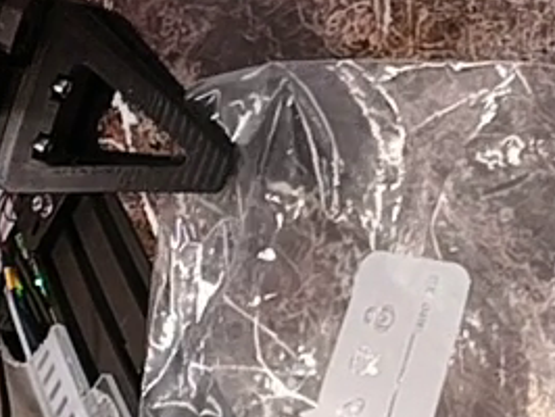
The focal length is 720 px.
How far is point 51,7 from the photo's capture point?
224 mm

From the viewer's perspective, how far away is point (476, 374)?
0.703 ft

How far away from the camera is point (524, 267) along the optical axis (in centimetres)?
20.9

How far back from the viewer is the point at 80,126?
9.96 inches

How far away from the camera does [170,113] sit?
238 millimetres

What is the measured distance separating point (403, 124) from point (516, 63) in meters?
0.046

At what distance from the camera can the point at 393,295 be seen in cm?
24.1

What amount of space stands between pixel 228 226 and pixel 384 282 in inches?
3.31

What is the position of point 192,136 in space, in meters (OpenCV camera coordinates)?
(-0.029, -0.024, 0.240)

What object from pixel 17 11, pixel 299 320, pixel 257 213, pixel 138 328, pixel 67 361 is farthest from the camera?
pixel 67 361

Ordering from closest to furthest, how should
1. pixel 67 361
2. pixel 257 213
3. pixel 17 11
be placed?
pixel 17 11
pixel 257 213
pixel 67 361

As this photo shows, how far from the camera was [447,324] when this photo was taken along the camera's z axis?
22.4 centimetres

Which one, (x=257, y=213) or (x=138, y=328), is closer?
(x=257, y=213)

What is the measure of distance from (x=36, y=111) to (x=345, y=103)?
114 millimetres

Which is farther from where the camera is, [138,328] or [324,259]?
[138,328]

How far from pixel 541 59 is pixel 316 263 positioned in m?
0.111

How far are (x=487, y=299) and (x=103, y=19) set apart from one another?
0.520ft

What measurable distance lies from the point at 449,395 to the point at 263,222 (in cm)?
10.6

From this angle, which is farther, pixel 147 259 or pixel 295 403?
pixel 147 259

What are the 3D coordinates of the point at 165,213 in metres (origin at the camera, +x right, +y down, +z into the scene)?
(-0.052, 0.003, 0.334)

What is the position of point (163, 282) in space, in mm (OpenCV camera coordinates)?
(-52, 34, 324)

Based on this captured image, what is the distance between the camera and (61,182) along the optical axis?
9.45 inches

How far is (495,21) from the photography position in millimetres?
227
